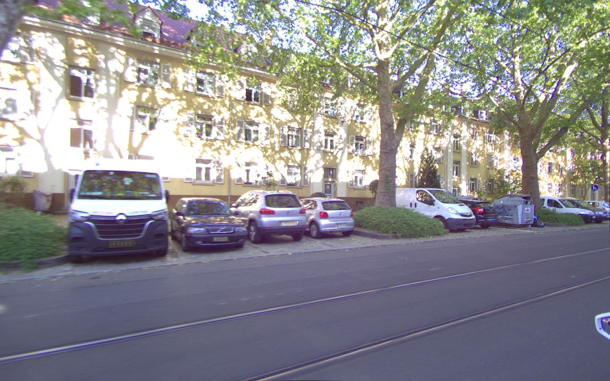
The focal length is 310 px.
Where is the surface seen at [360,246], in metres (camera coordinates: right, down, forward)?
(1.66, 1.61, 9.72)

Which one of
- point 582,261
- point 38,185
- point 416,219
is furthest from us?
point 38,185

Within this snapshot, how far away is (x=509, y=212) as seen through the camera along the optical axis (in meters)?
16.6

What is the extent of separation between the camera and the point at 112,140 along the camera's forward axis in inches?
731

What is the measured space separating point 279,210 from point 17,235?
614cm

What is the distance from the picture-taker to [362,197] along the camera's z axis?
28464 millimetres

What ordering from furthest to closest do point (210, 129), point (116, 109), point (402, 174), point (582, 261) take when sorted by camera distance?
1. point (402, 174)
2. point (210, 129)
3. point (116, 109)
4. point (582, 261)

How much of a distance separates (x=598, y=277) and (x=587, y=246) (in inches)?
190

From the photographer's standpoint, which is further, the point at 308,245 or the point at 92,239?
the point at 308,245

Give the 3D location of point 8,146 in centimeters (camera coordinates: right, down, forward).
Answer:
(-1589, -237, 1661)

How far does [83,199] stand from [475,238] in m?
12.0

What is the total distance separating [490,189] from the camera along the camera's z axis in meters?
39.0

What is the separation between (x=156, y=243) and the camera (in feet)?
23.3

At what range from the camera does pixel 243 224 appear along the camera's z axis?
28.8 feet

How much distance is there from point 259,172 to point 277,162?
1.74 m

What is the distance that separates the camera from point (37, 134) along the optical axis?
1693cm

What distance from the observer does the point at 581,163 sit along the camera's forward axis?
45519 millimetres

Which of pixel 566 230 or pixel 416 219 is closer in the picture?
pixel 416 219

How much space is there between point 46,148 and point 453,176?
35.5 m

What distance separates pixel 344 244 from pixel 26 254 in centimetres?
768

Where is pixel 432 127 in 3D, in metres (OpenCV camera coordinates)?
(13.45, -6.74, 33.67)

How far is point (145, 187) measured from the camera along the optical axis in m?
8.86

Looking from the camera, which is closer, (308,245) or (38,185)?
(308,245)
